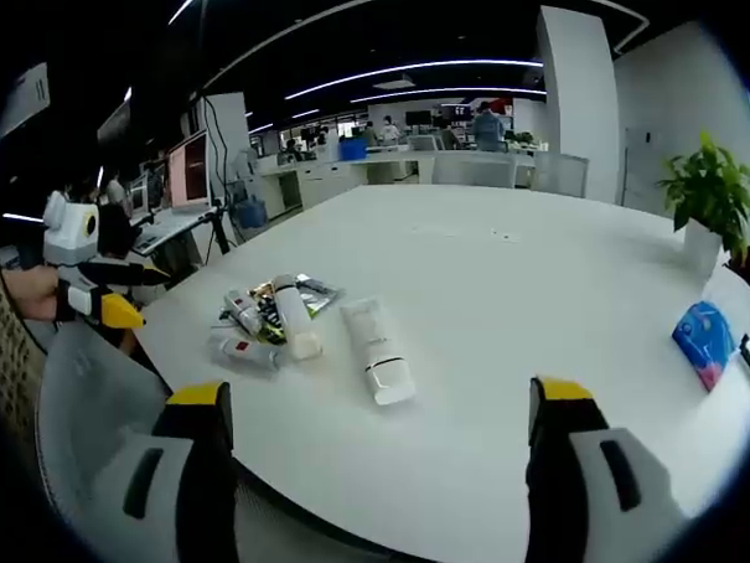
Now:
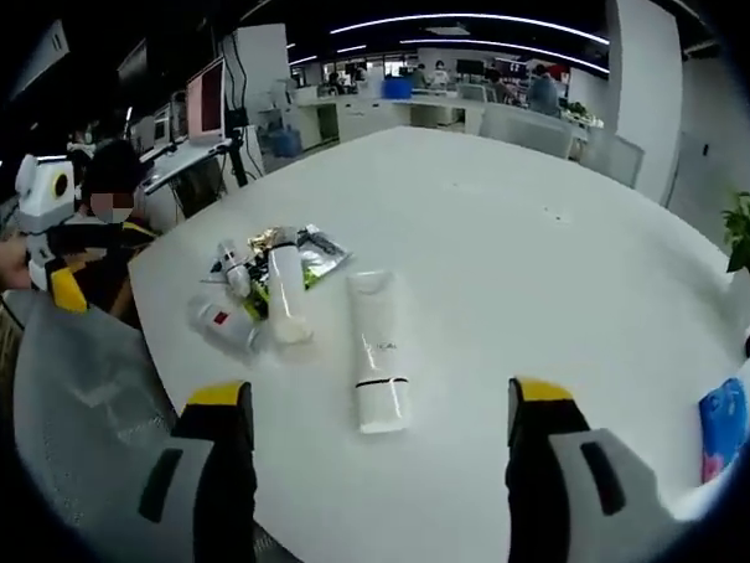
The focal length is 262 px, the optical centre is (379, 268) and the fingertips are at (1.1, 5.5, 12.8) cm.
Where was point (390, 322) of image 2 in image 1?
[383, 329]
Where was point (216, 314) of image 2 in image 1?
[237, 343]
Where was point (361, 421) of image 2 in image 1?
[376, 393]
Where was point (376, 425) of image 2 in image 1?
[388, 396]
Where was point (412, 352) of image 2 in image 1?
[408, 355]
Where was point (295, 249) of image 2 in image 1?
[296, 290]
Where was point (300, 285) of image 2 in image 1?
[306, 314]
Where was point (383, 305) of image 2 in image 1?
[375, 321]
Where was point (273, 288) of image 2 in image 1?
[284, 318]
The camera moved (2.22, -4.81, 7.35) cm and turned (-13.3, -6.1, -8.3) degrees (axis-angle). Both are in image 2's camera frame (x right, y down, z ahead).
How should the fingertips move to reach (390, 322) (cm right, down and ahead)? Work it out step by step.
Match in image 1: (383, 329)
Lens distortion: small
With the camera's turn undone = (383, 329) rotated by (13.3, 6.1, 8.3) degrees = (406, 269)
Parallax in y = 269 - 322 = -53 px
Pixels from centre = 269 - 268 = 1 px
Depth = (focal length * move down - pixels from centre * move ahead) / parallax = (262 * (-4.81) - 1 * 7.35) / (-53) = (-1260.22 - 7.35) / (-53) = -1267.57 / (-53) = 23.9 cm
Right of the camera = (x - centre x) * depth / focal length = (390 - 379) * 23.9 / 262 = 1.0 cm
Down from the camera = (y - centre y) * depth / focal length = (322 - 268) * 23.9 / 262 = 4.9 cm
Offset = (right, down, depth) - fingertips = (1.0, 4.9, 23.9) - (1.1, 5.5, 12.8) = (-0.1, -0.6, 11.1) cm
Between the fingers? no
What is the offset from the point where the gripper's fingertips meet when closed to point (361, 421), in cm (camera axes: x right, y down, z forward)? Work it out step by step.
Match in image 1: (376, 393)
Lens distortion: too large to triangulate
Depth by eye ≈ 16.4 cm
Right of the camera ≈ -1.3 cm
Down from the camera ≈ 10.9 cm
Offset = (right, down, depth) - fingertips = (-1.3, 10.9, 16.4) - (1.1, 5.5, 12.8) = (-2.4, 5.4, 3.6) cm
Between the fingers? no
